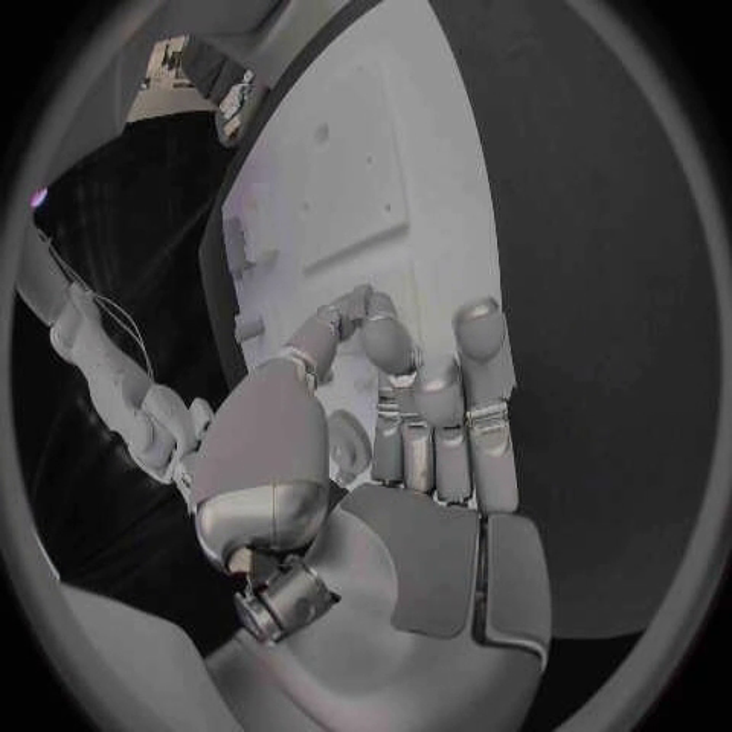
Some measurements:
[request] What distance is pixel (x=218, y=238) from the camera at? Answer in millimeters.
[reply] The depth is 332 mm.
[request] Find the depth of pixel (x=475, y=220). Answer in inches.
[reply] Estimated at 3.7 in.
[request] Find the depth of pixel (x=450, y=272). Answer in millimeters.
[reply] 112 mm.
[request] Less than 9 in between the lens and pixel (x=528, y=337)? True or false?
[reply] True
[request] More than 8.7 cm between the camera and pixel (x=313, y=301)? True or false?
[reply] True
